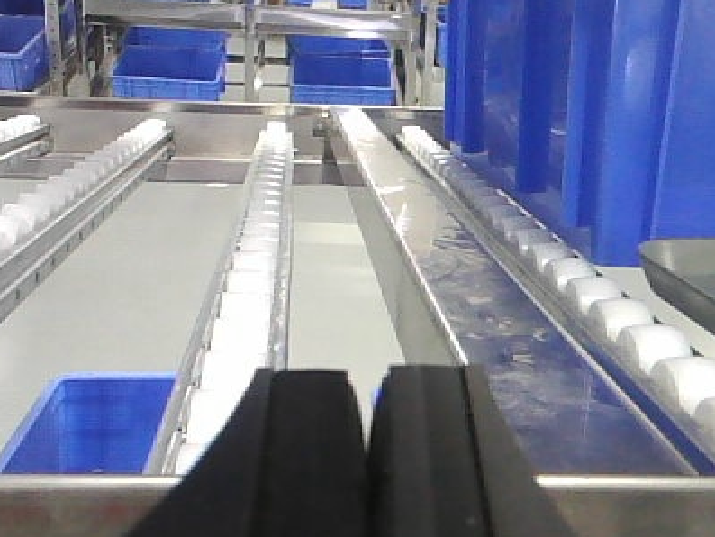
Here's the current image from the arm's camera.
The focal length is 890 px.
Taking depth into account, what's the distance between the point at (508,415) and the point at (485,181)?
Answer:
50.8 cm
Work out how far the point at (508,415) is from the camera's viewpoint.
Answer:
23.7 cm
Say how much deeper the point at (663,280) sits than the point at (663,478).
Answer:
22.2 cm
